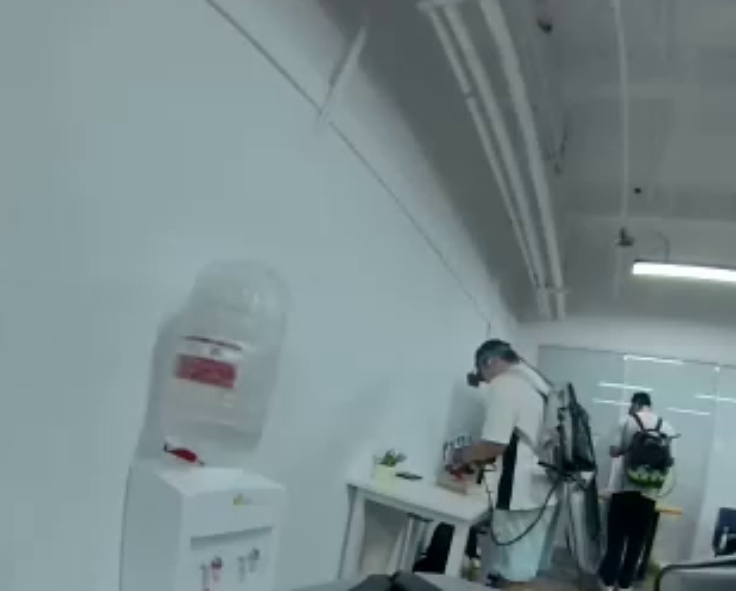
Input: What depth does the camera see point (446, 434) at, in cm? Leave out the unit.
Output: 254.0
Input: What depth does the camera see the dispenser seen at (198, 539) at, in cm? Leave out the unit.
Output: 60.5
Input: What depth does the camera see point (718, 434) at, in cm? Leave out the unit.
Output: 277.2
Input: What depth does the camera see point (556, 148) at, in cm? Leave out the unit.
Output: 292.0
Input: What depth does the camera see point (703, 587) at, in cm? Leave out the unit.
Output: 10.2
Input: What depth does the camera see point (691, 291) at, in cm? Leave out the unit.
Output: 351.4
